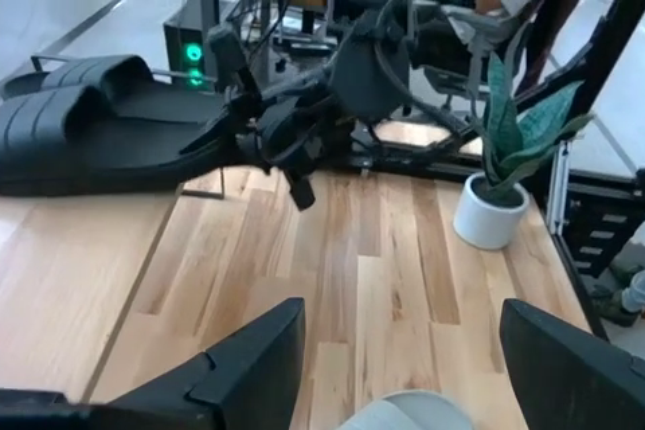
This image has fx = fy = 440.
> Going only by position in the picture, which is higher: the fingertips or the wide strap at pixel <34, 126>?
the wide strap at pixel <34, 126>
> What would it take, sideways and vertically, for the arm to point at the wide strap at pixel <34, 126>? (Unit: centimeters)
left: 29.1 cm, up: 2.6 cm
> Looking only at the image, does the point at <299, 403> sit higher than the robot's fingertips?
no
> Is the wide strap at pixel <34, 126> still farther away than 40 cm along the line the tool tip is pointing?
no
